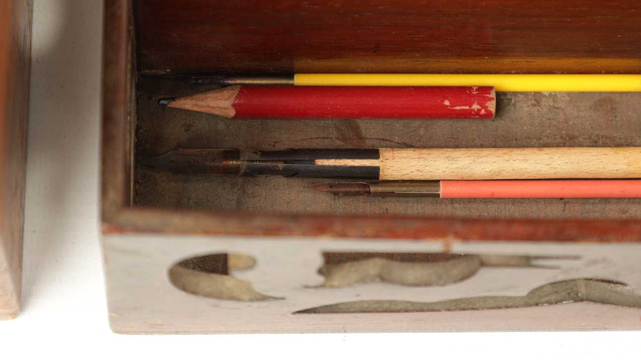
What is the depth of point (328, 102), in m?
0.50
